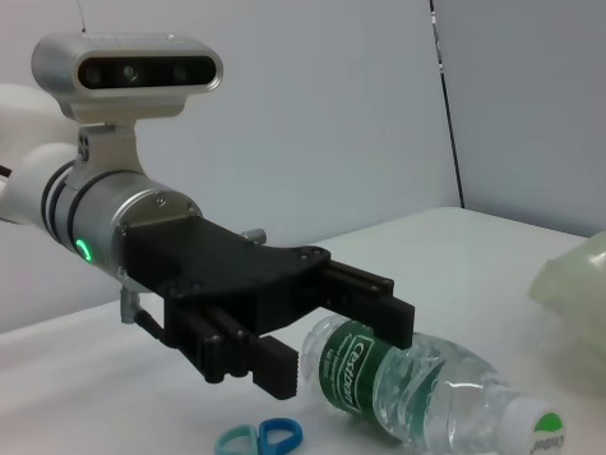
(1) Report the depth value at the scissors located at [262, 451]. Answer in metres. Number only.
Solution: 0.465
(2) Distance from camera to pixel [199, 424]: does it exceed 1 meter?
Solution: no
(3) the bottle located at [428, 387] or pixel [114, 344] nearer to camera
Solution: bottle located at [428, 387]
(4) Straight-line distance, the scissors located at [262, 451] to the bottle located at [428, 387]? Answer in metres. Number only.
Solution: 0.115
